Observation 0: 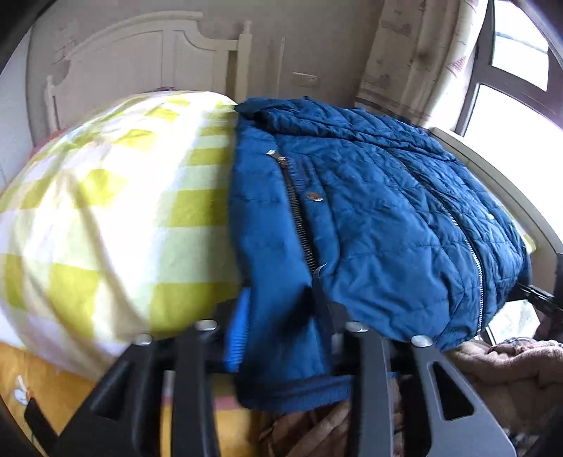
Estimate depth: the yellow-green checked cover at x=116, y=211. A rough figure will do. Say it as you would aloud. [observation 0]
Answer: One hundred forty-four millimetres.
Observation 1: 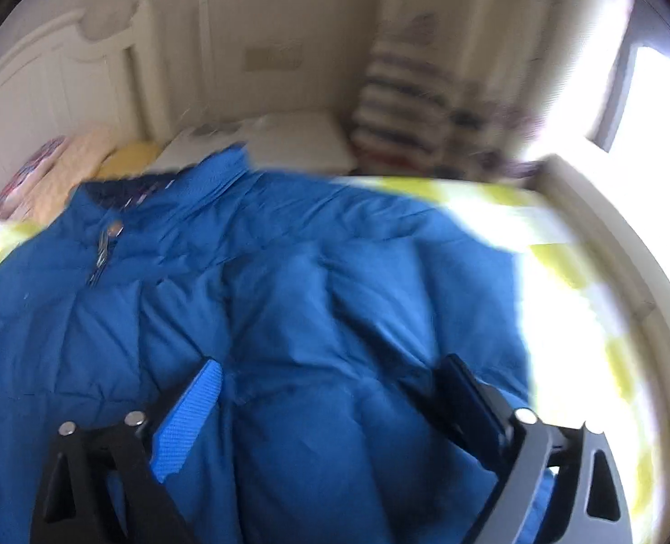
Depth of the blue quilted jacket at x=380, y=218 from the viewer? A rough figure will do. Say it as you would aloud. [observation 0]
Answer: One hundred eighty-eight millimetres.
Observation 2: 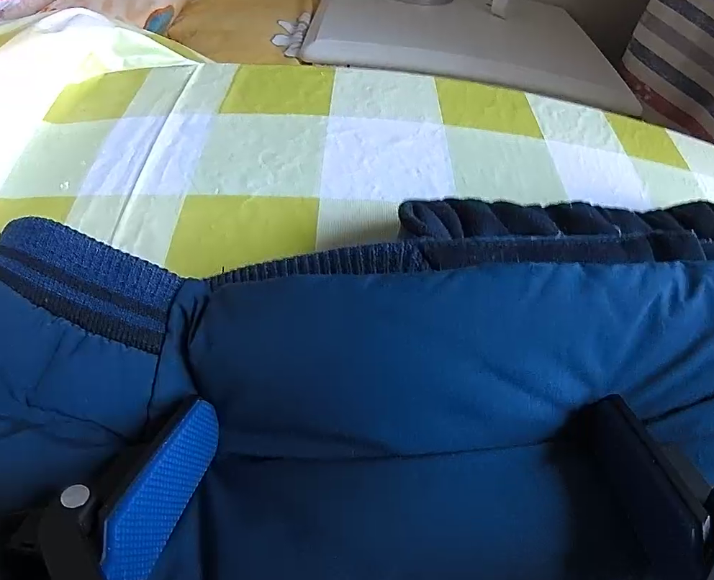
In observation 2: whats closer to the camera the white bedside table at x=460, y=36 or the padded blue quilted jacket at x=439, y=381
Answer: The padded blue quilted jacket.
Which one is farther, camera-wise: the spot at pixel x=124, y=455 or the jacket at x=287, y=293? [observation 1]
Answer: The jacket at x=287, y=293.
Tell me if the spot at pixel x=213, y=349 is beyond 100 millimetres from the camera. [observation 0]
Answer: No.
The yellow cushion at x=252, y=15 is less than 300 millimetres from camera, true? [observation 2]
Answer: No.
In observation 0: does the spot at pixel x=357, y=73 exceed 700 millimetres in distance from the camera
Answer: Yes.
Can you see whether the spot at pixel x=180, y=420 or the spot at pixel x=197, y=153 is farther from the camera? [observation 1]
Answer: The spot at pixel x=197, y=153.
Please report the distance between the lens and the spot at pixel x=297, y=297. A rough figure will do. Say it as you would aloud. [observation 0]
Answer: One hundred twenty millimetres.
